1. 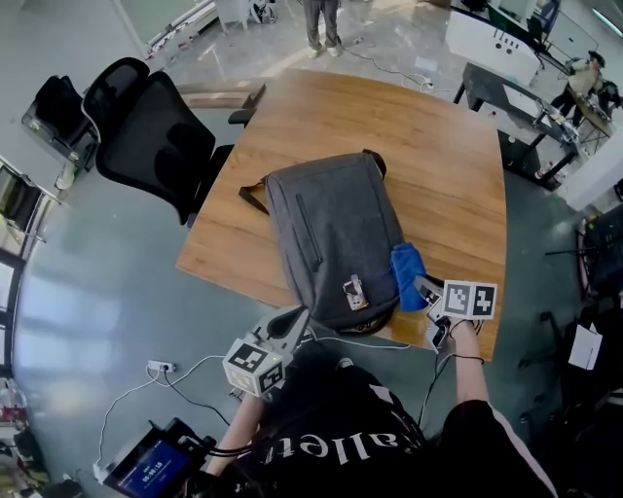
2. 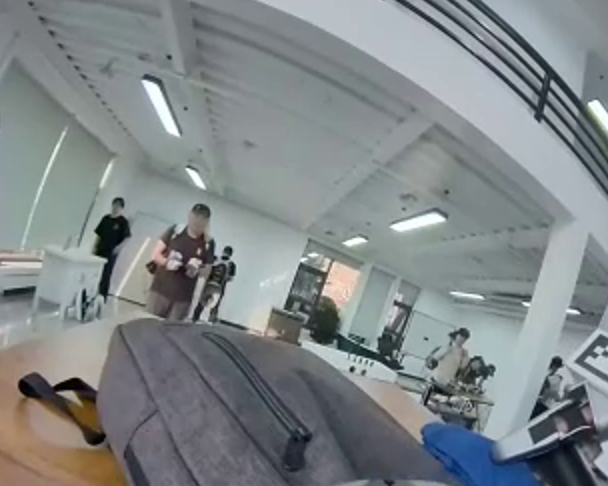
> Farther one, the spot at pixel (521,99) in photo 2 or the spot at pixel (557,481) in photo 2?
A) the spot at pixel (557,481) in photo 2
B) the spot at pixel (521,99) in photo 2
B
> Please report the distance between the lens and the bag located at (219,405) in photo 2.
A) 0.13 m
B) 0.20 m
B
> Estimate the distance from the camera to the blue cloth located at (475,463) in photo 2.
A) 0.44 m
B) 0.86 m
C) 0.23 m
C
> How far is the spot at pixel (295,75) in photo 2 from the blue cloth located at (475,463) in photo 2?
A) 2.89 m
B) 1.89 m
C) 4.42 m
A
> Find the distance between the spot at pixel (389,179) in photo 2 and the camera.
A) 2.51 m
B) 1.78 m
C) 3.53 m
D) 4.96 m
C
